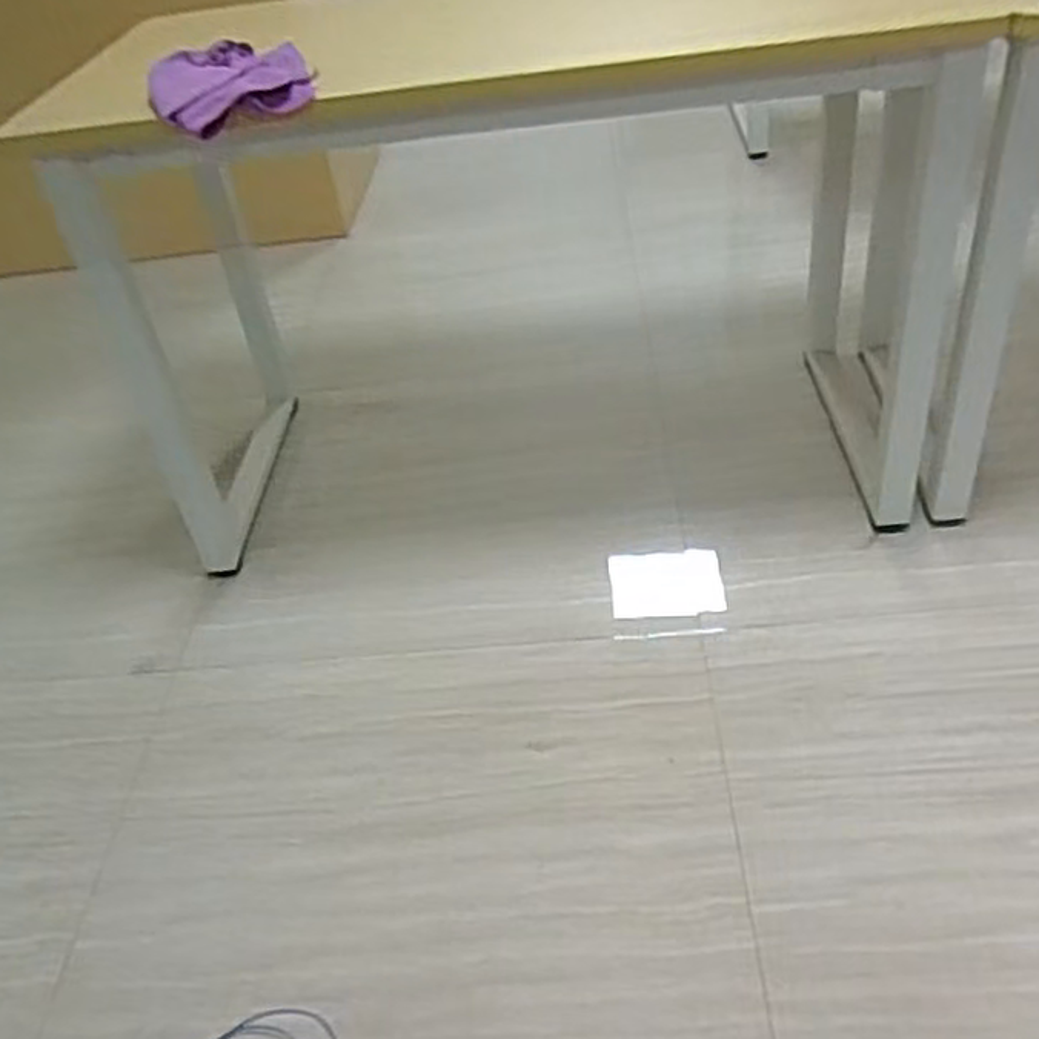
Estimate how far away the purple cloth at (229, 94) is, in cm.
121.3
